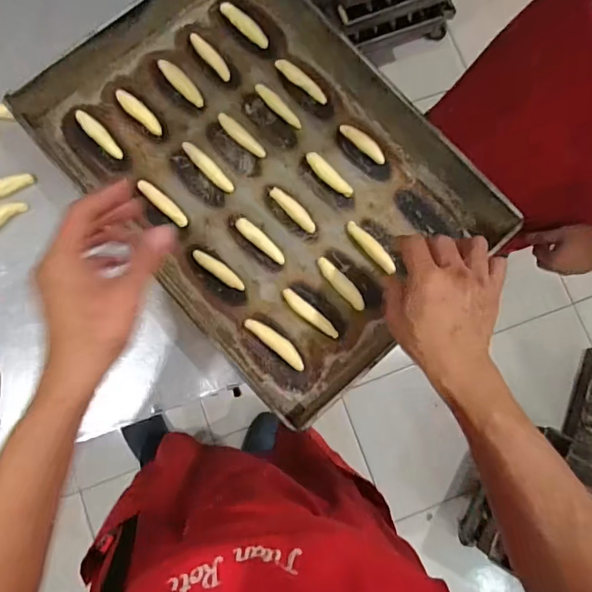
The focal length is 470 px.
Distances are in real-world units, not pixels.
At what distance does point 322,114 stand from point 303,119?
25 millimetres

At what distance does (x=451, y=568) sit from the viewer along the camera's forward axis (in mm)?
1400

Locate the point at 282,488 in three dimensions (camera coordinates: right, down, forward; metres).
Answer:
(-0.018, 0.233, 0.564)

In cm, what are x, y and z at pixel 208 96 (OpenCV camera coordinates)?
(-11.3, -25.7, 59.5)

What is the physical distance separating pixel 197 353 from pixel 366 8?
1.168 metres

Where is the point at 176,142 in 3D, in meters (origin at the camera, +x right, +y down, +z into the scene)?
(-0.153, -0.196, 0.586)

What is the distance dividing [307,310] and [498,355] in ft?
3.599

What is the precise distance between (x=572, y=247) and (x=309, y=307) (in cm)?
47.2

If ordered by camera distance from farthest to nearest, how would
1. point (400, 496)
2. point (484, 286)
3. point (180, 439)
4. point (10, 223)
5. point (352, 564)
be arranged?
point (400, 496)
point (180, 439)
point (10, 223)
point (484, 286)
point (352, 564)

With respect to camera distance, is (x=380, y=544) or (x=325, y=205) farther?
(x=325, y=205)

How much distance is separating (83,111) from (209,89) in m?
0.161

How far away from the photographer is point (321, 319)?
560 mm

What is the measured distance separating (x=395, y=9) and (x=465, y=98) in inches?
24.61

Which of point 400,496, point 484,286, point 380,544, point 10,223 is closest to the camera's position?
point 380,544

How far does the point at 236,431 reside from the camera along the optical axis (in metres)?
1.432

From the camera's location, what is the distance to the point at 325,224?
587 millimetres

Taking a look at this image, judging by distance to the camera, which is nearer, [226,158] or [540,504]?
[540,504]

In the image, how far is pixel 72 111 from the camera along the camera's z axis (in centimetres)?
57.2

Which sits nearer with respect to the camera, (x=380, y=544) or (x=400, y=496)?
(x=380, y=544)

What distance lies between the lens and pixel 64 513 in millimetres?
1285

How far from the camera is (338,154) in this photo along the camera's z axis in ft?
1.976

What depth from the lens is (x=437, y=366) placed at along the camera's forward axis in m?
0.423

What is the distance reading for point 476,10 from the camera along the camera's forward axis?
169.3 centimetres
